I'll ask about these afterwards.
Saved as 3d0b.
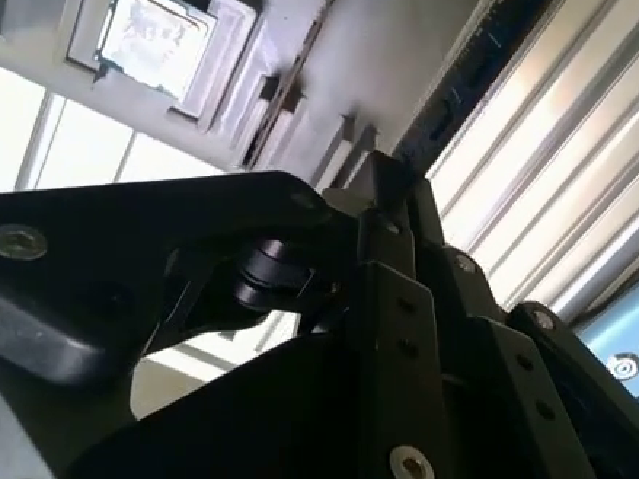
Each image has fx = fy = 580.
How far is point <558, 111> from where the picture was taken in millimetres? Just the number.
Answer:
239
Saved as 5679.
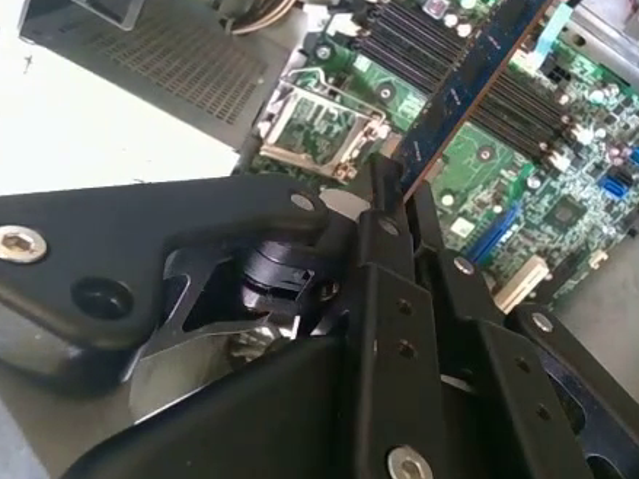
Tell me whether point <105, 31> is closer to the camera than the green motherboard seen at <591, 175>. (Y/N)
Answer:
Y
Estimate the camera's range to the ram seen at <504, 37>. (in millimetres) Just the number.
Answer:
130
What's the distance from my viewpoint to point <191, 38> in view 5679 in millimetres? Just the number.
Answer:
276
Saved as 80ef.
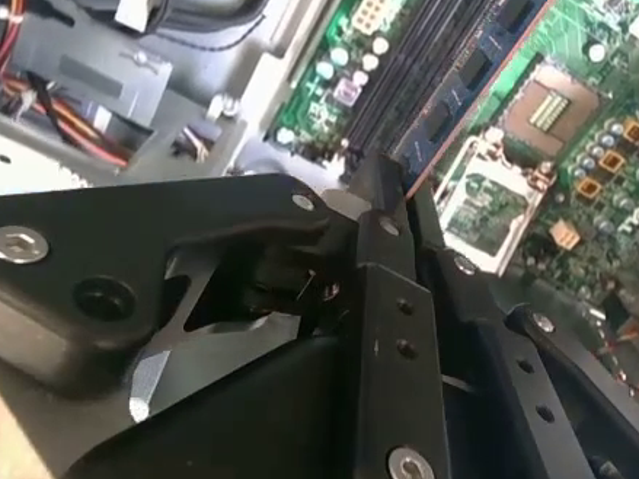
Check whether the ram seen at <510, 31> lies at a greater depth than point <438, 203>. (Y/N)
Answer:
N
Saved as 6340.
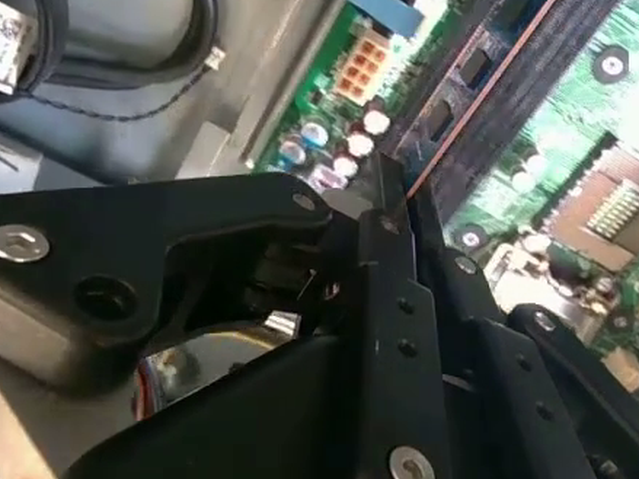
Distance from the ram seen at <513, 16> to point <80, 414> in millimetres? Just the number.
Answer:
122
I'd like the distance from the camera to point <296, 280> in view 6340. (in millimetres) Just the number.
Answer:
110
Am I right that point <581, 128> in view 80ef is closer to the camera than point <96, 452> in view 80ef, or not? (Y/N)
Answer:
N
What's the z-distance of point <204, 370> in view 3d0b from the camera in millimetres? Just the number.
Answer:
331
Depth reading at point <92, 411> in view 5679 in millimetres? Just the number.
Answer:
70
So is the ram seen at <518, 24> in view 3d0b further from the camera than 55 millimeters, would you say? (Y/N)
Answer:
Y
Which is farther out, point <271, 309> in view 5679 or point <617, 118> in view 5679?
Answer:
point <617, 118> in view 5679
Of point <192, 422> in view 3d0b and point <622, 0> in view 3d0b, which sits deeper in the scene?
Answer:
point <622, 0> in view 3d0b
